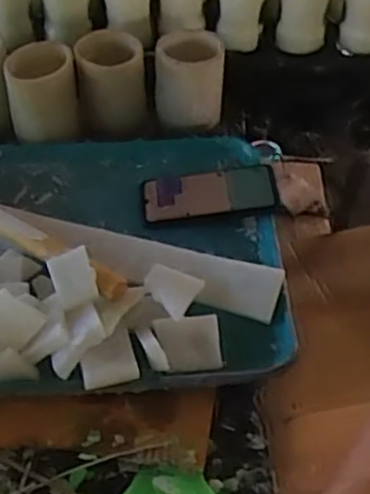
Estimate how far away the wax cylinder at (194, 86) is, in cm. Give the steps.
Edge pixels: (189, 30), (189, 129)
Physical span ≈ 13.2 cm
Span in pixels = 129 - 30 = 99 px
Focal length ≈ 690 px
Depth = focal length × physical span / span in pixels = 690 × 13.2 / 99 = 92.0 cm
